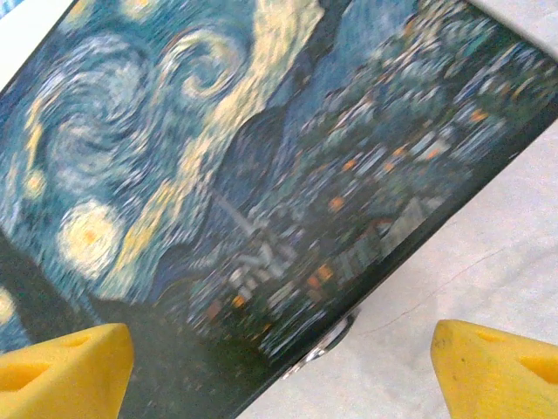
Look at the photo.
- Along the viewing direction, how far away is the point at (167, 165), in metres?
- 0.13 metres
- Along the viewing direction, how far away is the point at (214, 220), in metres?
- 0.13 metres
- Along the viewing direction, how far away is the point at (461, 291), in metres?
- 0.18 metres
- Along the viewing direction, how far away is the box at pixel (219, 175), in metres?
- 0.13 metres
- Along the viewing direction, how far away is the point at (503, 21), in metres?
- 0.11 metres
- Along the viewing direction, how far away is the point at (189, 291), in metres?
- 0.13 metres
